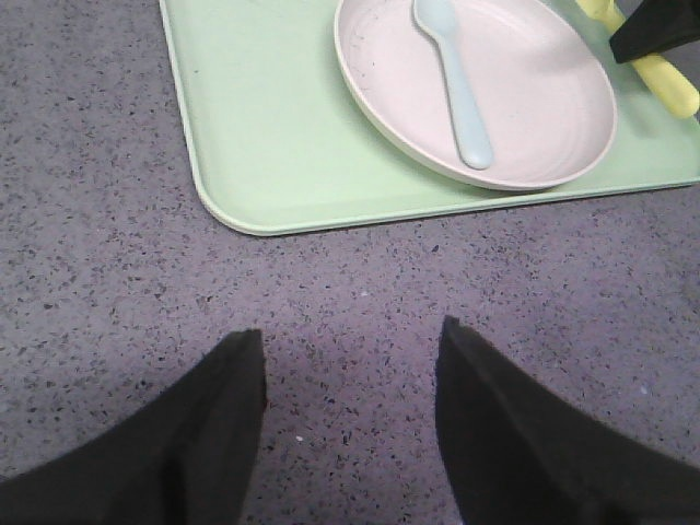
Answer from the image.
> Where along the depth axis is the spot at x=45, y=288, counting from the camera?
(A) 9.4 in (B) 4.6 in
A
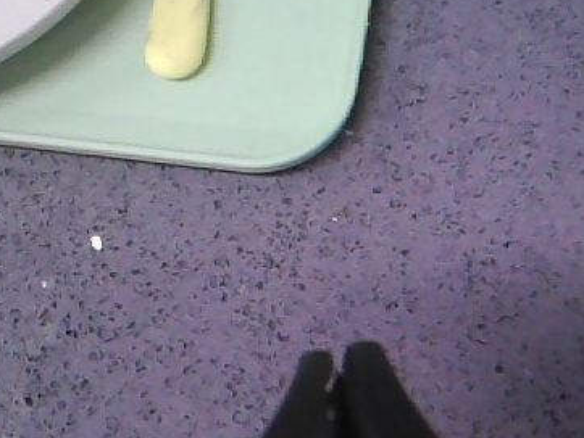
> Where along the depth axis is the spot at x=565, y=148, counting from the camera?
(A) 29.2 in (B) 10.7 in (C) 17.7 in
B
